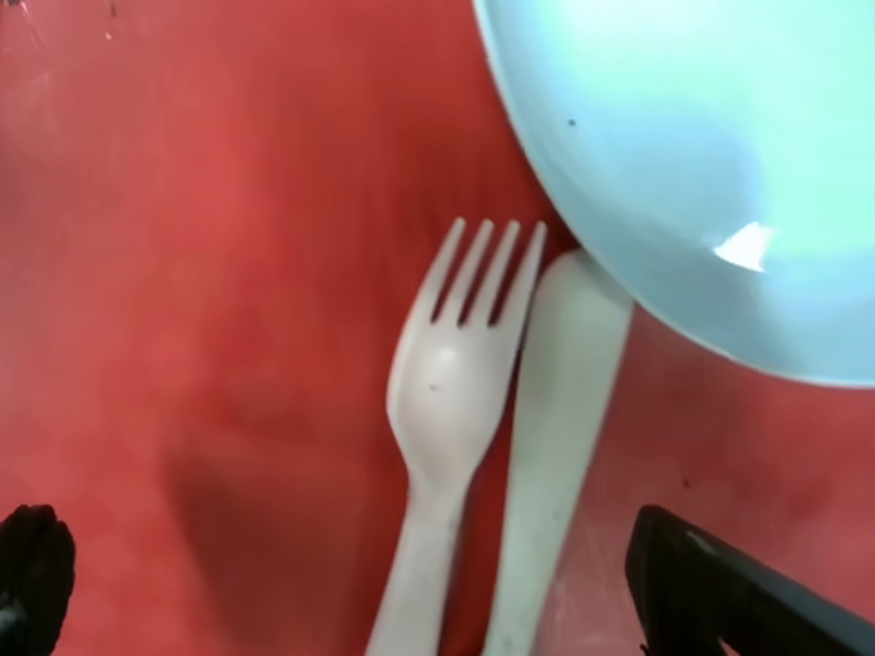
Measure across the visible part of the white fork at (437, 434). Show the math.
Actual size ≈ 2.3 cm
Opposite edges: (388, 422), (487, 447)
Size in pixels = sqrt((487 - 388)^2 + (447 - 422)^2) = 102 px
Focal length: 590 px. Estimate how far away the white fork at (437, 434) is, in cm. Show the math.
Depth = focal length * actual size / size in pixels = 590 * 2.3 / 102 = 13.3 cm
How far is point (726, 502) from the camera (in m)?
0.152
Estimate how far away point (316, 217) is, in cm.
11.5
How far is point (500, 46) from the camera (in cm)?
10.3
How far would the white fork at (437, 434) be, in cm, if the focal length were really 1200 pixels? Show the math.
Depth = focal length * actual size / size in pixels = 1200 * 2.3 / 102 = 27.1 cm
